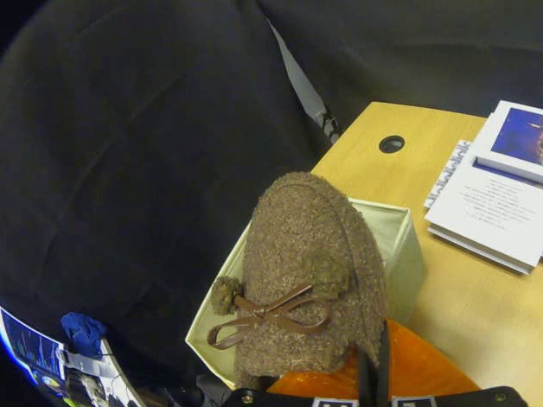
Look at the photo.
The camera is separated from the spot at (161, 125) by 77.4 cm.
Between the open cream storage box near (399, 234) and the fuzzy brown shoe near (310, 270), the more distant from the lens is the open cream storage box.
By my estimate, the spot at (309, 11) is 61.9 cm from the camera.
Measured from the camera, the spot at (519, 336) is 21.4 cm away.
